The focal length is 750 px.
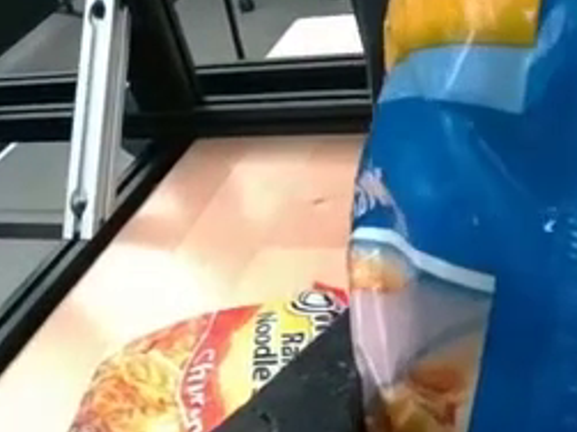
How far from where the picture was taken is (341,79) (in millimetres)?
477

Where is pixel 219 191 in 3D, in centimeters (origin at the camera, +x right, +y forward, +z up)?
(-3.7, 43.1, 1.4)

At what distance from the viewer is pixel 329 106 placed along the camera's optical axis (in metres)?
0.443

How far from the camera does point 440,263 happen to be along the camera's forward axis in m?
0.072

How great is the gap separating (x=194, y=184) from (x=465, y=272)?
381 mm

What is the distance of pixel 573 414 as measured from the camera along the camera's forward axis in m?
0.069

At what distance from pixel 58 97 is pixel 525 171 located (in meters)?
0.527

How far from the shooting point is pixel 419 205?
0.241 feet

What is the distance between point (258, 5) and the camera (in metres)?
2.949

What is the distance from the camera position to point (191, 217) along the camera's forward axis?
0.417 metres

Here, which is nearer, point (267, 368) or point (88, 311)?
point (267, 368)

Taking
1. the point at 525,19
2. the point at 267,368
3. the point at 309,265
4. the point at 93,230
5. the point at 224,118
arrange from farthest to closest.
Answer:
the point at 224,118
the point at 93,230
the point at 309,265
the point at 267,368
the point at 525,19

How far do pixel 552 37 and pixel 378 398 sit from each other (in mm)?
41

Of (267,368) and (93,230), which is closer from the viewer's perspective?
(267,368)

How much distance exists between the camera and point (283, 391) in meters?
0.079

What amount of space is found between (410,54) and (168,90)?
1.331ft

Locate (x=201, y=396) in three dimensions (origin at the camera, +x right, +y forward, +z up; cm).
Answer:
(-2.7, 25.0, -5.9)

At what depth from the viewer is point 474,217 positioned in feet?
0.228

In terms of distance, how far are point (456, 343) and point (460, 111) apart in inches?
0.89

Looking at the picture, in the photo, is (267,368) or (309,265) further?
(309,265)

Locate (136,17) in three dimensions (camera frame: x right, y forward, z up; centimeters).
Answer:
(-8.5, 44.8, 11.4)

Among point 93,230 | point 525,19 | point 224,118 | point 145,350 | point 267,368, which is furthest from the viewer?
point 224,118

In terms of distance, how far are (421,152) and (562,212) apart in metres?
0.015
